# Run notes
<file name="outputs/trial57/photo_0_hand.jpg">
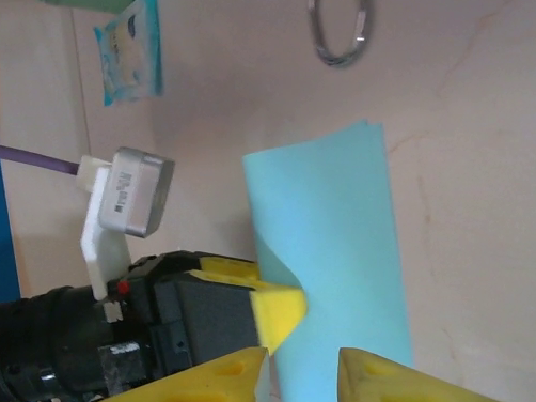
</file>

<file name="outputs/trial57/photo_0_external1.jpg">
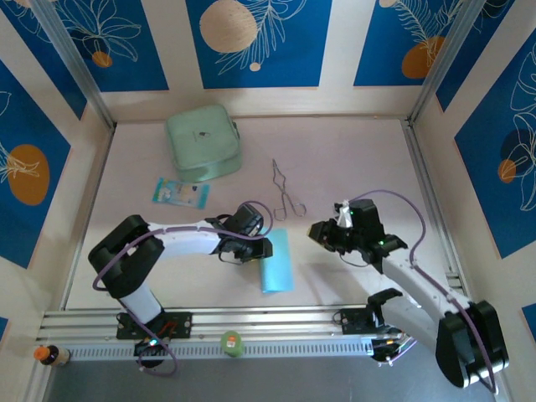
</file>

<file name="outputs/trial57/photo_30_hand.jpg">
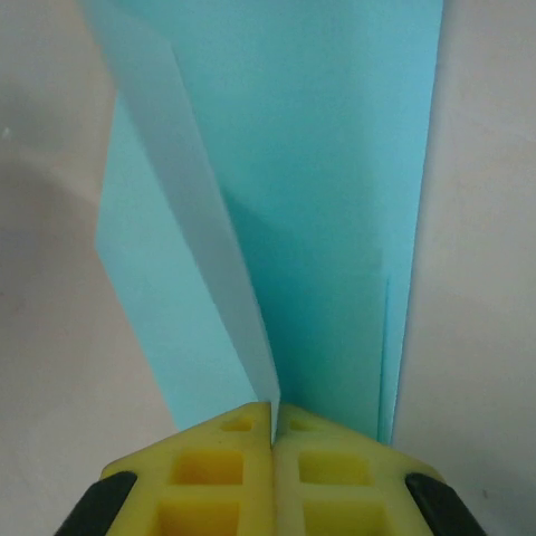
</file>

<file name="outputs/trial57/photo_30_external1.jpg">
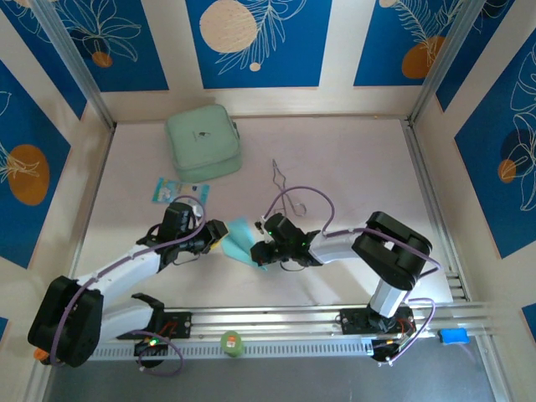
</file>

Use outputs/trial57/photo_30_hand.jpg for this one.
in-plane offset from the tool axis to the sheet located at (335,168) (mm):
right 13 and up 50
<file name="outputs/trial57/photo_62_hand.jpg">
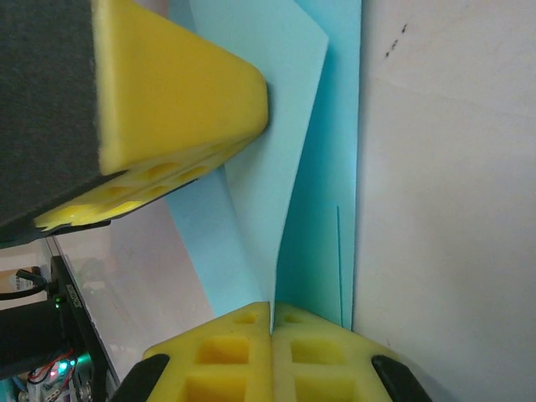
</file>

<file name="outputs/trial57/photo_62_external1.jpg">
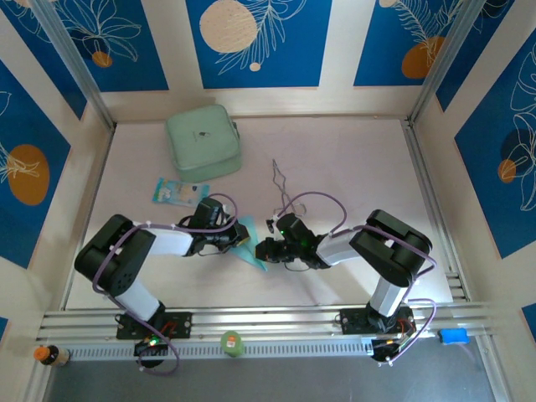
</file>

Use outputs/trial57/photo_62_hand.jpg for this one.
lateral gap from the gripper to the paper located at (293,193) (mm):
right 6
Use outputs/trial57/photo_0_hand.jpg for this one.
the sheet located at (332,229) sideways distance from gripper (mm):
right 16
